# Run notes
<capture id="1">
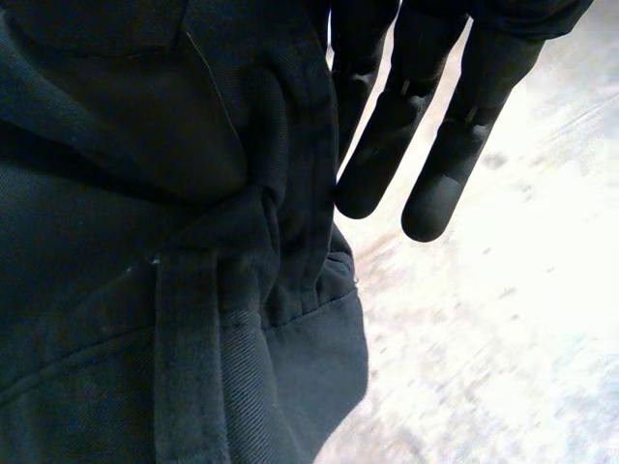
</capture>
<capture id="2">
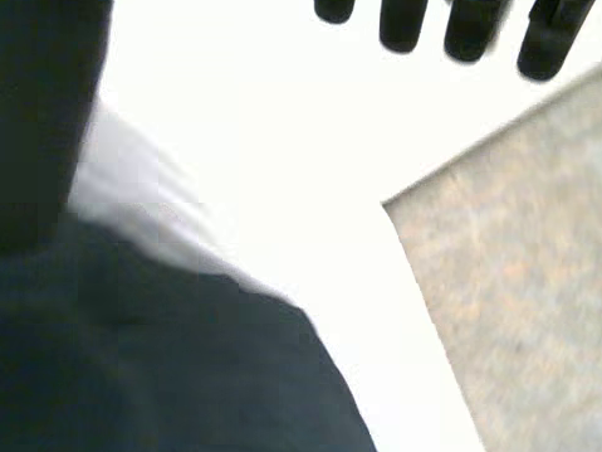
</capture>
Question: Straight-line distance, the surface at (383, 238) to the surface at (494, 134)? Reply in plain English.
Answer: Approximately 28.3 centimetres.

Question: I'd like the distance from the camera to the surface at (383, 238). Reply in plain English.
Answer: 79.0 centimetres or so.

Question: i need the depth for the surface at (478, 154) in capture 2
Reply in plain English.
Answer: It's 86.4 centimetres away.

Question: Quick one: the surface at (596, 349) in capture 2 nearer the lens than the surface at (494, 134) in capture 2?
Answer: yes

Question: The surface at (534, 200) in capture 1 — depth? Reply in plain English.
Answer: The camera is 81.2 centimetres from the surface at (534, 200) in capture 1.

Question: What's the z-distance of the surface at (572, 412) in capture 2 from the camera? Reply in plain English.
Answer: 58.4 centimetres or so.

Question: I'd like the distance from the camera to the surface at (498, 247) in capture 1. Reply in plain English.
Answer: The surface at (498, 247) in capture 1 sits about 76.7 centimetres away.

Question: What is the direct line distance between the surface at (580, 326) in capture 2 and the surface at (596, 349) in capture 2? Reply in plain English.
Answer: Roughly 3.4 centimetres in a straight line.

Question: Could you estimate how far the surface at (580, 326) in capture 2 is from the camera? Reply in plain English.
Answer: The surface at (580, 326) in capture 2 sits about 62.5 centimetres away.

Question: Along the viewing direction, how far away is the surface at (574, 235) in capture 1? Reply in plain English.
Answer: It's roughly 76.4 centimetres from the lens.

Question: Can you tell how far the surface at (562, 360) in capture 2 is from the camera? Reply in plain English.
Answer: Close to 61.9 centimetres.

